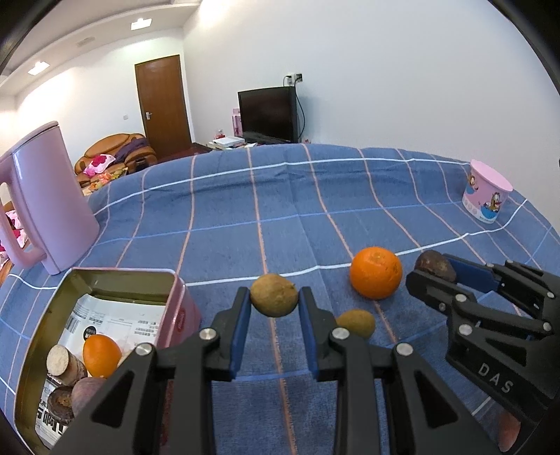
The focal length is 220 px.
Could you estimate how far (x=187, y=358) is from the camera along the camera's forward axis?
6.2 cm

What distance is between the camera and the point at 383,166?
301 mm

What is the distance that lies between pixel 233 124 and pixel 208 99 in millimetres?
1159

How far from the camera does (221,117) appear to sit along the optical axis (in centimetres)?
250.1

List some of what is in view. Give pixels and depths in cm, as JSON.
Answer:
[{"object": "brown kiwi-like fruit", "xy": [273, 295], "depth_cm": 11.0}, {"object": "blue checked cloth", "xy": [280, 210], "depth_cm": 27.7}, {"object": "pink tin", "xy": [105, 280], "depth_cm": 15.4}]

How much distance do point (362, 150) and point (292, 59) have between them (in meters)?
1.519

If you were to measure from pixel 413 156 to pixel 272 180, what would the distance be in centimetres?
26.8

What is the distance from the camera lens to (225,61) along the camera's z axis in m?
1.844

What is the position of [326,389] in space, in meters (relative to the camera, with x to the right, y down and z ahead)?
(0.034, 0.098, 0.112)

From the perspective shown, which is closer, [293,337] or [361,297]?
[293,337]

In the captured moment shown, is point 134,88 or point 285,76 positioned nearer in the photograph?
point 285,76

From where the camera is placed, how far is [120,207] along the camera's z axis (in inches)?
11.62

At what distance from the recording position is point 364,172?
300 mm

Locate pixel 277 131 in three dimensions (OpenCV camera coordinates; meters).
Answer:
(0.025, -0.855, 1.545)

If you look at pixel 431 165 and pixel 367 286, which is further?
pixel 431 165

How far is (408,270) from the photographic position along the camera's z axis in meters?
0.186

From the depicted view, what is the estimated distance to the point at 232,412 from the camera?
0.102 metres

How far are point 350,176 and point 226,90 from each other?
258.2 centimetres
